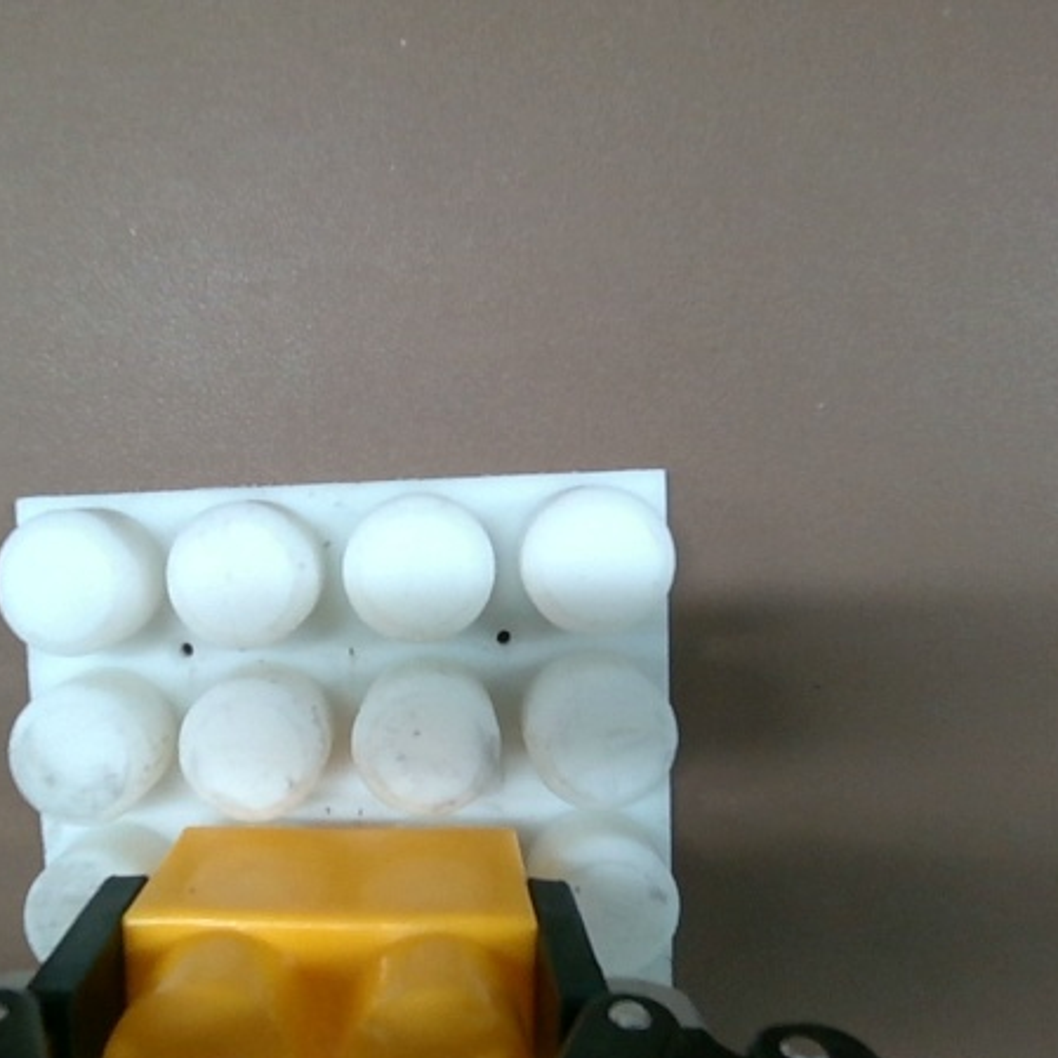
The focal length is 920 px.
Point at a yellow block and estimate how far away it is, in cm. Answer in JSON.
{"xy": [321, 967], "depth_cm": 13.5}
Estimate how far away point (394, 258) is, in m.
0.179
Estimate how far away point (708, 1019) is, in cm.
19.2
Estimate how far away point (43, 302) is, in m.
0.182
